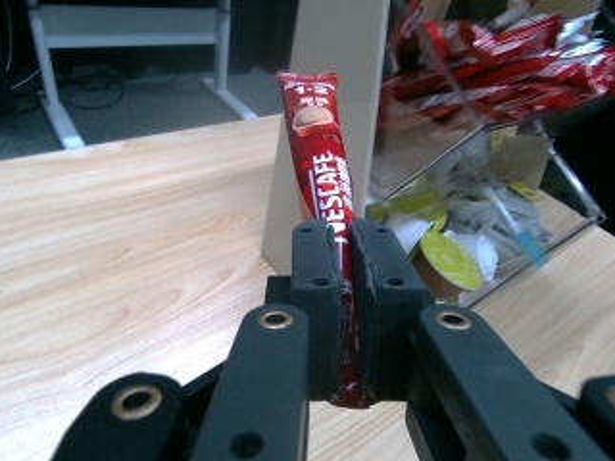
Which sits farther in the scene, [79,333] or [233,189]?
[233,189]

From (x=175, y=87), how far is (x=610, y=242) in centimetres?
198.8

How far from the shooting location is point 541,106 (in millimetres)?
222

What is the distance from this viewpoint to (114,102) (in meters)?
1.829

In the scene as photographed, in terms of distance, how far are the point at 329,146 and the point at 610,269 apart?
1.607 feet

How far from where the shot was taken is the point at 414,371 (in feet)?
0.255

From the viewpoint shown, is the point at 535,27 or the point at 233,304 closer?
the point at 535,27

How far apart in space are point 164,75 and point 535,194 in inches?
82.80

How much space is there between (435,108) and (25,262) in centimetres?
32.5

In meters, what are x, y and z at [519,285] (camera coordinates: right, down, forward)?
(0.217, 0.056, 0.431)

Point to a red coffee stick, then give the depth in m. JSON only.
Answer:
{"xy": [323, 181], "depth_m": 0.125}

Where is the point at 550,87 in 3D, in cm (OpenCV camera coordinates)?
(13.1, -7.7, 22.6)

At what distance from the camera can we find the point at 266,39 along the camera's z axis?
2.393 meters

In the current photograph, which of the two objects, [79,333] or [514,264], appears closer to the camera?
[79,333]

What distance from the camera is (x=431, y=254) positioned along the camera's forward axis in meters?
0.293

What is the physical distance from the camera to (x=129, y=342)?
0.972 ft

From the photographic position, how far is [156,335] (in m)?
0.305

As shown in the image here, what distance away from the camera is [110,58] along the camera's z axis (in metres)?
2.088
